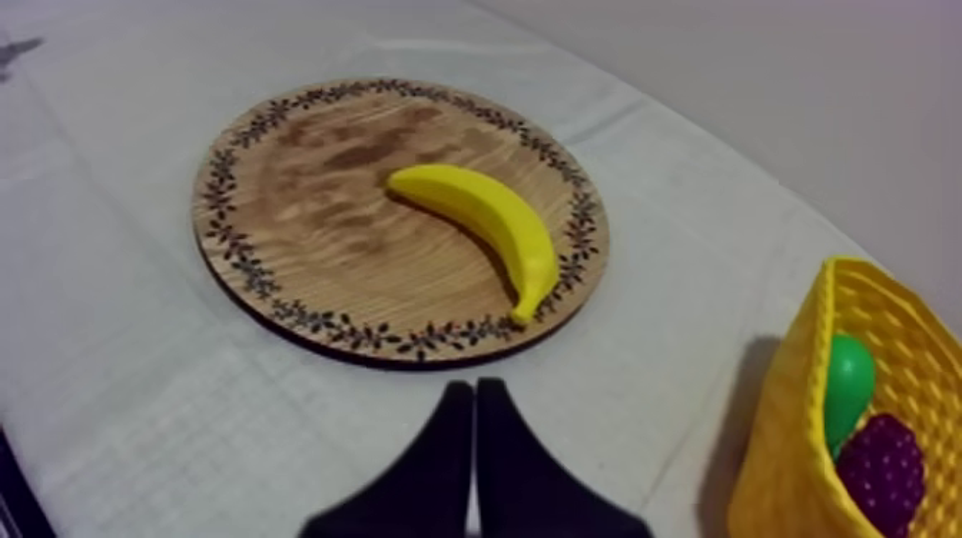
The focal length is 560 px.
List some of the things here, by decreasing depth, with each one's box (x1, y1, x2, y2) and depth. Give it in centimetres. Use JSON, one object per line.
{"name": "yellow banana", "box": [387, 165, 558, 325], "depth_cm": 36.0}
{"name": "round wooden board", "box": [193, 79, 608, 368], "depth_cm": 35.2}
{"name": "green plastic toy", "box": [825, 335, 876, 459], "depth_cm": 31.5}
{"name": "purple toy grapes", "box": [836, 414, 925, 538], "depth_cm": 28.2}
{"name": "yellow woven basket", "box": [729, 259, 962, 538], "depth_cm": 22.2}

